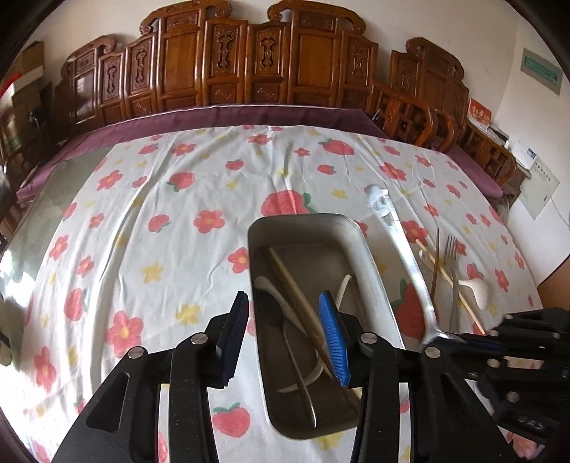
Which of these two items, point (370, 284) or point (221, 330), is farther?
point (370, 284)

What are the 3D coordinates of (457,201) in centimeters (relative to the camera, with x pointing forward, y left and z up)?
(40.0, -41.6, 10.0)

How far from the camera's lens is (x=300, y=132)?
1.599 feet

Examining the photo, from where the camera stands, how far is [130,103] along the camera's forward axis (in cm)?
81.3

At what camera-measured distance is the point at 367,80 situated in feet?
2.933

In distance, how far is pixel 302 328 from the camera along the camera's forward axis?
21.0 cm

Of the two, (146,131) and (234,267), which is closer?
(234,267)

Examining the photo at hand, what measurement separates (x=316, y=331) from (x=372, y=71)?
1301 mm

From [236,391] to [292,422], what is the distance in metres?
0.060

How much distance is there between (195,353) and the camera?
0.068 metres

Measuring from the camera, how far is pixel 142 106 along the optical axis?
2.786 ft

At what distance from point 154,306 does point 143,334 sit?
36 mm

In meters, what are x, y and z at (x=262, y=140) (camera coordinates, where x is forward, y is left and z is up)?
(0.446, 0.050, 0.226)

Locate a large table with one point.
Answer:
[89, 228]

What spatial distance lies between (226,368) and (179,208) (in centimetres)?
28.4

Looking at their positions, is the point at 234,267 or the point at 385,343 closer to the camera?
the point at 385,343

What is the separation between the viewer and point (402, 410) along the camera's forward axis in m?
0.155

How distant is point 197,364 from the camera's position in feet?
0.207

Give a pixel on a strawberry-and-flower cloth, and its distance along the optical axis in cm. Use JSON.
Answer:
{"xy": [199, 178], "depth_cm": 34.6}
